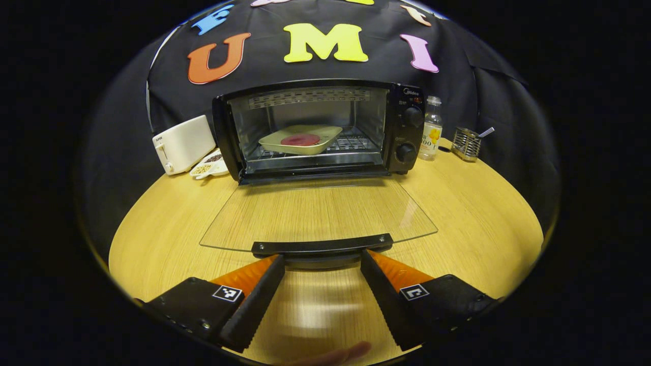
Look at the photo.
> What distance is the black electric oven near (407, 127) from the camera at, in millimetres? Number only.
212
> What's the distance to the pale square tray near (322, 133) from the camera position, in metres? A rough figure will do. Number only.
0.33
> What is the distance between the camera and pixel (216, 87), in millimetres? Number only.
433
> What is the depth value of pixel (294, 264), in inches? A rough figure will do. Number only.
5
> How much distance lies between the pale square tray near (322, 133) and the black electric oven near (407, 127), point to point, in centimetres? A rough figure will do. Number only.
18
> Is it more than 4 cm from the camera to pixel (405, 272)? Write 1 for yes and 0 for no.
1
